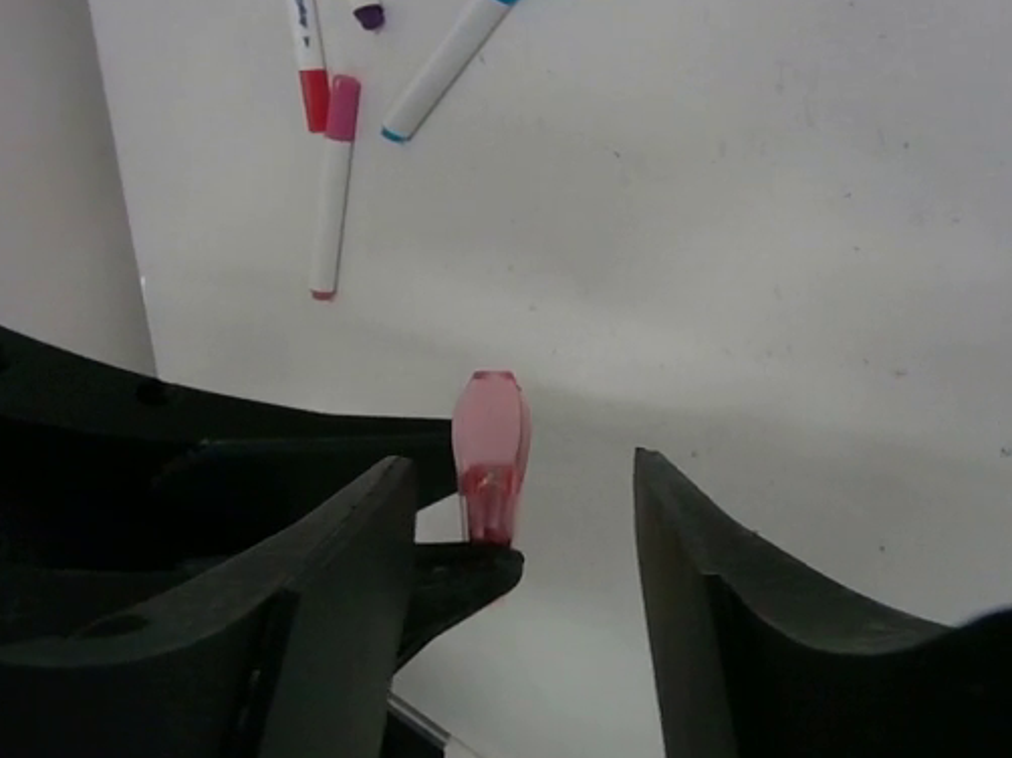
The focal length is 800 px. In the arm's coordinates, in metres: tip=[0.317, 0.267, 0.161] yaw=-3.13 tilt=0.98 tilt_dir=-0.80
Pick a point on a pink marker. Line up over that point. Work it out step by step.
Pink marker: at (492, 412)
Going straight down, the gripper lands at: (852, 357)
Error right in the picture ≈ -0.007 m
Error up in the picture ≈ 0.010 m, ignoring height (the point only appears below the landing spot because of the viewpoint)
Picture right, in the arm's axes = (cos(yaw), sin(yaw)) = (cos(-3.13), sin(-3.13)) = (-1.000, -0.012)
Picture up, in the arm's axes = (-sin(yaw), cos(yaw)) = (0.012, -1.000)
Move = error right * picture right + error up * picture up = -0.007 * (-1.000, -0.012) + 0.010 * (0.012, -1.000) = (0.007, -0.010) m
Target = tip + move = (0.317, 0.267) + (0.007, -0.010) = (0.324, 0.257) m
Distance to move = sqrt(0.007^2 + (-0.010)^2) = 0.012 m
Lined up to begin with (within 0.02 m)? 0.012 < 0.02, so yes
